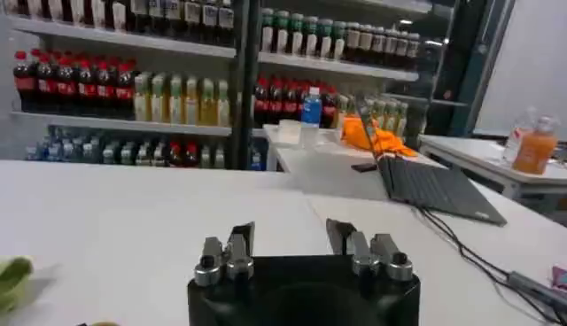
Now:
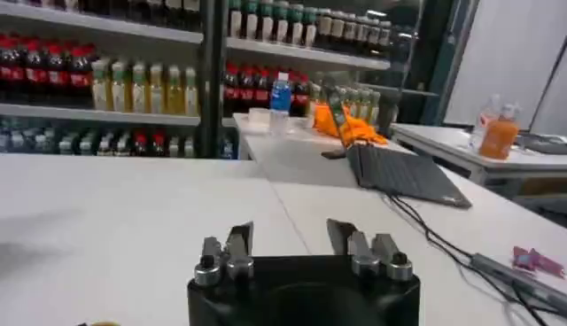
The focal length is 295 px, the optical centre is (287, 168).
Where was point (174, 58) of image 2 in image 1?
[209, 72]
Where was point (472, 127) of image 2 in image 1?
[505, 139]
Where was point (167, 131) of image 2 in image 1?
[200, 141]
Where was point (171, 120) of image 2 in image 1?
[204, 131]
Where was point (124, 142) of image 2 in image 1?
[160, 150]
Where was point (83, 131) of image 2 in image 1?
[124, 140]
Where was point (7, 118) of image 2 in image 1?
[58, 127]
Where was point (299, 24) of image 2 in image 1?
[327, 38]
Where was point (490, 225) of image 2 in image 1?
[526, 243]
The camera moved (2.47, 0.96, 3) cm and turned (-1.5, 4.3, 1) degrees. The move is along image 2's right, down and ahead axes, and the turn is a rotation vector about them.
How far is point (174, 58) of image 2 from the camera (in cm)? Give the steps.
In image 1: (209, 72)
Lens distortion: small
Without the rotation = (209, 72) rotated by (1.5, -4.3, -1) degrees = (182, 63)
Shift in x = 182 - 174 = 8 px, too small to triangulate
Depth ~ 152.8 cm
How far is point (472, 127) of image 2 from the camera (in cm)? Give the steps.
In image 1: (505, 139)
Lens distortion: small
Without the rotation = (505, 139) rotated by (1.5, -4.3, -1) degrees = (473, 129)
Shift in y = 129 - 127 = 2 px, too small to triangulate
Depth ~ 271.0 cm
